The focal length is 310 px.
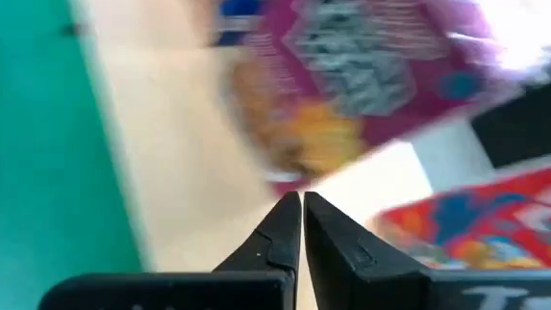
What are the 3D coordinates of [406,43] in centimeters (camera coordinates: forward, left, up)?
(8.6, -3.6, 3.1)

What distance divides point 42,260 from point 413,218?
26.1 cm

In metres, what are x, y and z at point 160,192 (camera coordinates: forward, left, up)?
(0.145, 0.053, -0.017)

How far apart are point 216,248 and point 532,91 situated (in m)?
2.281

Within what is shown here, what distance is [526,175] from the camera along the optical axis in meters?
0.125

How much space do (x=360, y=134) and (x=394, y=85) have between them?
2.3 centimetres

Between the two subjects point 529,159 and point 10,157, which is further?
point 529,159

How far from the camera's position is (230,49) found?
192 mm

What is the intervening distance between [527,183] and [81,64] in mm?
347

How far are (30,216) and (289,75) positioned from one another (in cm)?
23.5

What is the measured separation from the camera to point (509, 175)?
132 millimetres

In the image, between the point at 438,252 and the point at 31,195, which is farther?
the point at 31,195

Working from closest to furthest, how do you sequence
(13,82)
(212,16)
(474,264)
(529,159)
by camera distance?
(474,264) < (212,16) < (13,82) < (529,159)

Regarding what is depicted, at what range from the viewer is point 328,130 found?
0.400 feet

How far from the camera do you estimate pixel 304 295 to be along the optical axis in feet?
0.519

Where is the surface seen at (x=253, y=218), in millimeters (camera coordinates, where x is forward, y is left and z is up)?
(161, 11, -32)

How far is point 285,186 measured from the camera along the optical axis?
165 millimetres

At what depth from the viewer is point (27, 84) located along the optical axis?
0.879 ft

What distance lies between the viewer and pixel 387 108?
99 mm

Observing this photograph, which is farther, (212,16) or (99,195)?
(99,195)

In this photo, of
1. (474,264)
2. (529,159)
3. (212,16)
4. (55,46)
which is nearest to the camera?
(474,264)

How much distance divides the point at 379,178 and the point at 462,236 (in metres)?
0.067

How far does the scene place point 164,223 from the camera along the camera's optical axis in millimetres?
141
